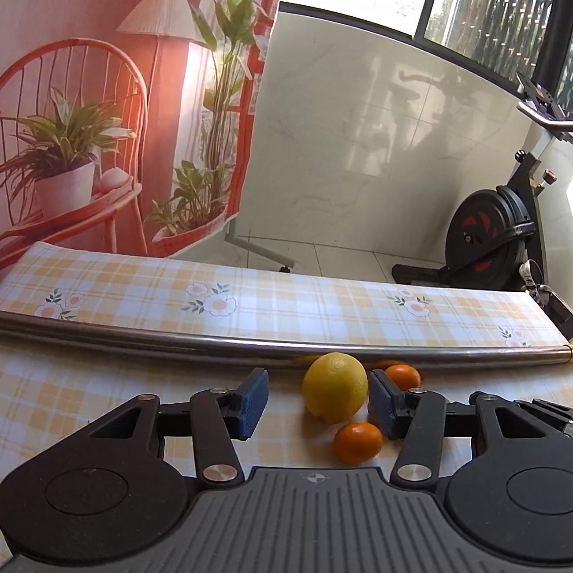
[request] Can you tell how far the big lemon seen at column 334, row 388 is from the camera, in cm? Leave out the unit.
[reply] 25.9
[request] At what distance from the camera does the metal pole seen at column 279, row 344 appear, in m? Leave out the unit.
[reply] 0.304
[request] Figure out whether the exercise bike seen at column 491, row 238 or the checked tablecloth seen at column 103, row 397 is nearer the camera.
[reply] checked tablecloth
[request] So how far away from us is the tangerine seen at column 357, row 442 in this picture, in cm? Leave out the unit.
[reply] 24.2
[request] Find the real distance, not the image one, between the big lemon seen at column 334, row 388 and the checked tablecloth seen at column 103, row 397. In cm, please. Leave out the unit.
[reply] 20.4
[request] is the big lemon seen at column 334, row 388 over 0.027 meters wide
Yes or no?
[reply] yes
